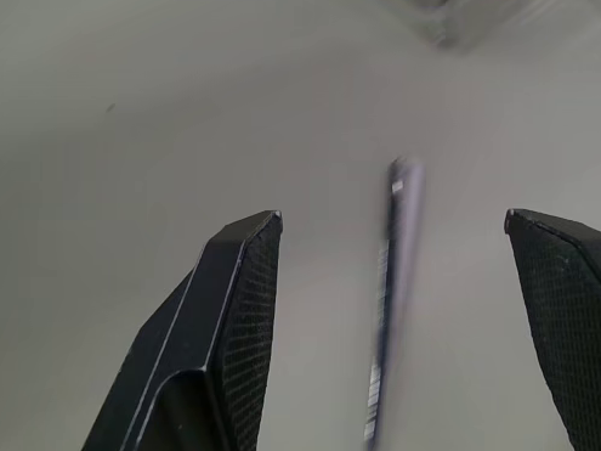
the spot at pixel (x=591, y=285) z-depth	6.8 centimetres
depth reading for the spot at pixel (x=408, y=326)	17.0 centimetres
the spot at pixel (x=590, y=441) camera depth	6.9 centimetres
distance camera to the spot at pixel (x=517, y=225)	9.6 centimetres
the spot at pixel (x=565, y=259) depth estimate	7.5 centimetres
